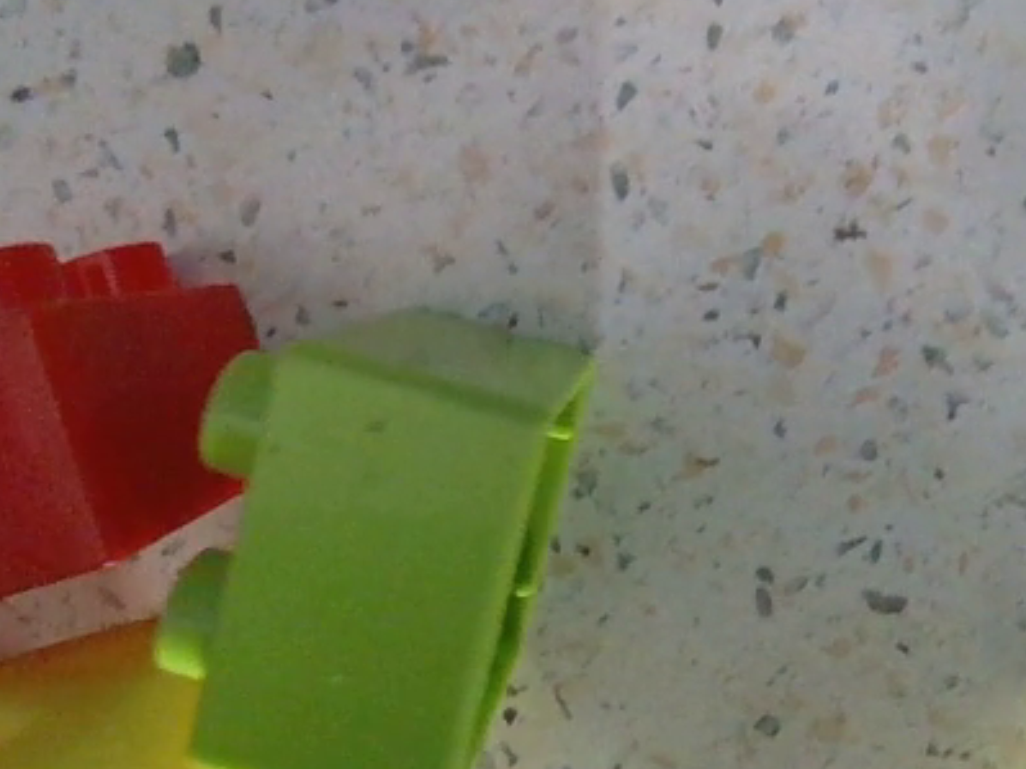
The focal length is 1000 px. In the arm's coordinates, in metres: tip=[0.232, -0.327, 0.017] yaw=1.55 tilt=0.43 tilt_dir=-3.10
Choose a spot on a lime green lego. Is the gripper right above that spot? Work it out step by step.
Lime green lego: at (387, 569)
Going straight down, the gripper lands at: (645, 639)
Gap right in the image ~ -0.016 m
Gap up in the image ~ 0.017 m
Image right, in the arm's axes = (cos(yaw), sin(yaw)) = (cos(1.55), sin(1.55)) = (0.021, 1.000)
Image up, in the arm's axes = (-sin(yaw), cos(yaw)) = (-1.000, 0.021)
Move = gap right * image right + gap up * image up = -0.016 * (0.021, 1.000) + 0.017 * (-1.000, 0.021) = (-0.017, -0.016) m
New position = tip + move = (0.232, -0.327) + (-0.017, -0.016) = (0.215, -0.343) m
Distance to move = sqrt((-0.017)**2 + (-0.016)**2) = 0.023 m
Lined up (within 0.02 m)? 0.023 >= 0.02, so no
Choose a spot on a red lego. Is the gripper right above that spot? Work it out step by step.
Red lego: at (1, 438)
Going straight down, the gripper lands at: (645, 639)
Gap right in the image ~ -0.044 m
Gap up in the image ~ 0.025 m
Image right, in the arm's axes = (cos(yaw), sin(yaw)) = (cos(1.55), sin(1.55)) = (0.021, 1.000)
Image up, in the arm's axes = (-sin(yaw), cos(yaw)) = (-1.000, 0.021)
Move = gap right * image right + gap up * image up = -0.044 * (0.021, 1.000) + 0.025 * (-1.000, 0.021) = (-0.026, -0.043) m
New position = tip + move = (0.232, -0.327) + (-0.026, -0.043) = (0.206, -0.370) m
Distance to move = sqrt((-0.026)**2 + (-0.043)**2) = 0.050 m
Lined up (within 0.02 m)? 0.050 >= 0.02, so no
